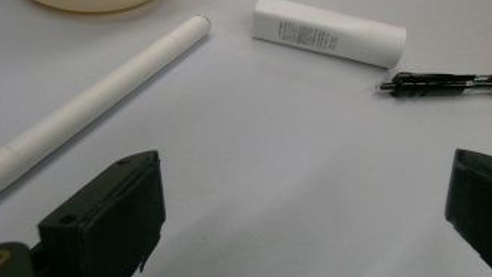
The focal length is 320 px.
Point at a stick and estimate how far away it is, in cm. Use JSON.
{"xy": [82, 105], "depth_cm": 14.1}
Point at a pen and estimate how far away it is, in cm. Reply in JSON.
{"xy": [479, 83], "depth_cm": 19.1}
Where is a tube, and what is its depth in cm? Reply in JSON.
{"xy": [329, 31], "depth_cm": 18.4}
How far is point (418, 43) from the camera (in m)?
0.22
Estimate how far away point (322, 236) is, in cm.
13.3
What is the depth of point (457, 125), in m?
0.18
